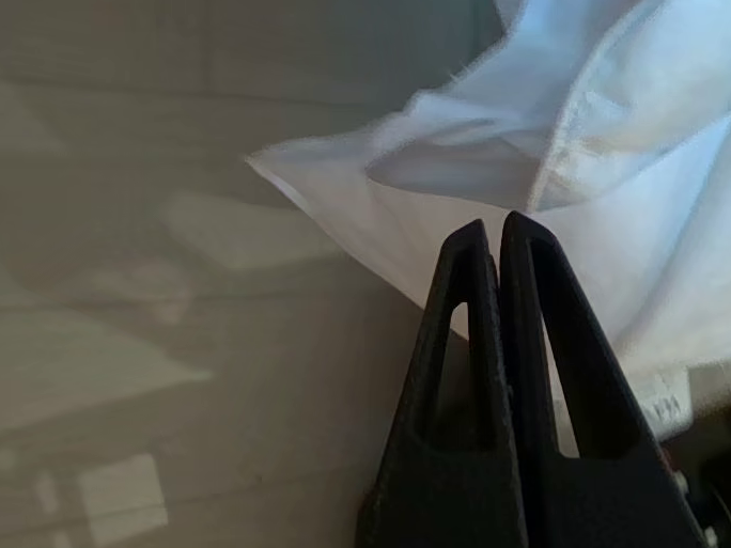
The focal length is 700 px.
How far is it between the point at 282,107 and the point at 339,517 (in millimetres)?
483

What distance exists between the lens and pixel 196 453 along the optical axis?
760mm

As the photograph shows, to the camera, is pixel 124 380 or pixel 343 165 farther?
pixel 124 380

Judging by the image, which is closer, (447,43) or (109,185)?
(109,185)

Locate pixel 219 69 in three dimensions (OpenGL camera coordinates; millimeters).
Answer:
(-149, 213, -735)

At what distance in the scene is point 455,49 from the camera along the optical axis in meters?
0.86

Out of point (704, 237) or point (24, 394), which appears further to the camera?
point (24, 394)

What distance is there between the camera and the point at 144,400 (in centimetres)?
73.4

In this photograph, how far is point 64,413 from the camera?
702mm

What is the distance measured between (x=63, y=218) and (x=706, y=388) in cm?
64.6

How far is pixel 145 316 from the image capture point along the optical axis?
2.383ft

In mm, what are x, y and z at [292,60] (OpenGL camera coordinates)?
(-78, 235, -770)

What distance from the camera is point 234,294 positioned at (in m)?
0.76

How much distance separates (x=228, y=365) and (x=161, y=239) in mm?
152

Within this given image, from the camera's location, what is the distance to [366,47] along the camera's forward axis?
0.81m

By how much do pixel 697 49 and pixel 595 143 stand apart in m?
0.05

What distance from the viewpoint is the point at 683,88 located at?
235 mm
